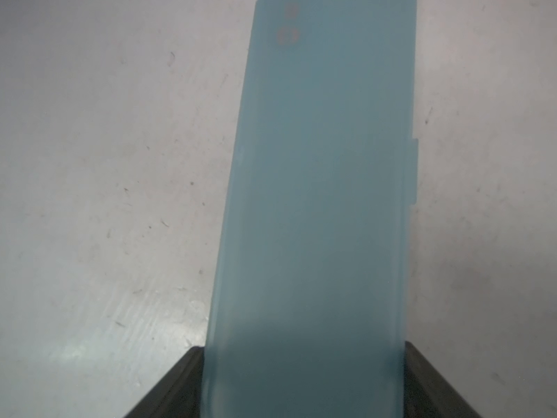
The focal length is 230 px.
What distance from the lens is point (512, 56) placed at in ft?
0.386

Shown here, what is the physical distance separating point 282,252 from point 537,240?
0.112 meters

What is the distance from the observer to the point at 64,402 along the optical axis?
0.340ft

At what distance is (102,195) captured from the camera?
121 mm

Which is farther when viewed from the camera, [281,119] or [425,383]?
[281,119]

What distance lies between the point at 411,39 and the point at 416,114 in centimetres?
3.8

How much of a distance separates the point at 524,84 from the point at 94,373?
0.789 feet

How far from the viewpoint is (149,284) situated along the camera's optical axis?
0.110 meters

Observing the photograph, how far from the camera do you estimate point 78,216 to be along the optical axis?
0.119 metres

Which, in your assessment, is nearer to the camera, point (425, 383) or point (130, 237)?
point (425, 383)

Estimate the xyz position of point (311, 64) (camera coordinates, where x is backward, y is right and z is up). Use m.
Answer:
(-0.119, 0.017, 0.067)

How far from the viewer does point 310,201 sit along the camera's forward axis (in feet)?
0.346

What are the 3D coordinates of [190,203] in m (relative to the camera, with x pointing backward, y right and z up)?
(-0.116, -0.043, 0.002)

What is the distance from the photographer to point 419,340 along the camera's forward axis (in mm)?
97

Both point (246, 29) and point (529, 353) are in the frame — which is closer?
point (529, 353)

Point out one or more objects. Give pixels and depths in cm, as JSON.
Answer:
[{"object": "case", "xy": [320, 181], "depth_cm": 10.7}]

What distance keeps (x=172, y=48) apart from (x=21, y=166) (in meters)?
0.100

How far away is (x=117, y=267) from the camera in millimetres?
113
